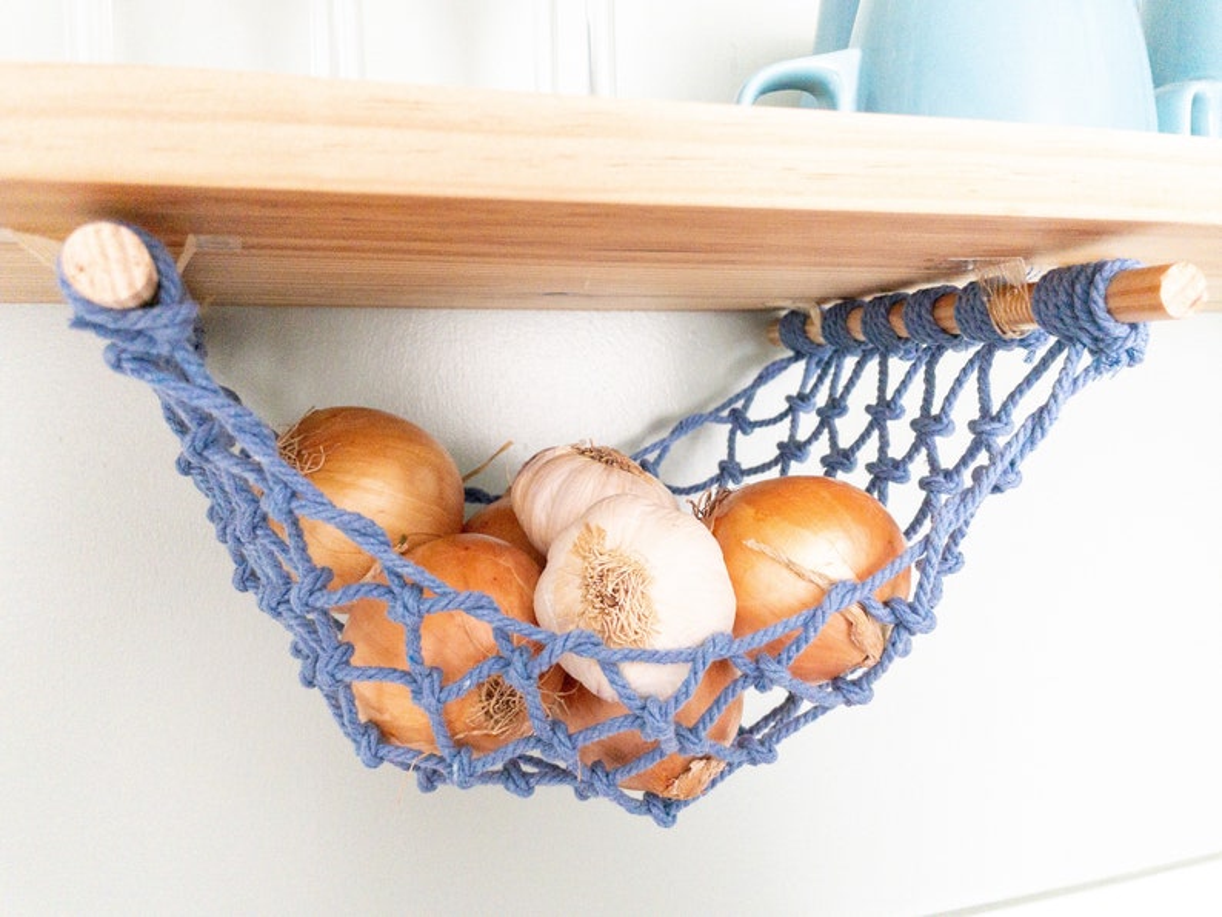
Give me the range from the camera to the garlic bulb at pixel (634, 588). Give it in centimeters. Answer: Maybe 43.2 cm.
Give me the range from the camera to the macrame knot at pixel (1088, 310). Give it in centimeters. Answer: It's 43.5 cm away.
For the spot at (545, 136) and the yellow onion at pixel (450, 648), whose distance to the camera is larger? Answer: The yellow onion at pixel (450, 648) is deeper.
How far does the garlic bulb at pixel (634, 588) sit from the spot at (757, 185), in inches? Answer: ~5.3 in
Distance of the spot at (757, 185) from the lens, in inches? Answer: 15.1 in from the camera.
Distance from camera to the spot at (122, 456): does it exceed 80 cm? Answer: no
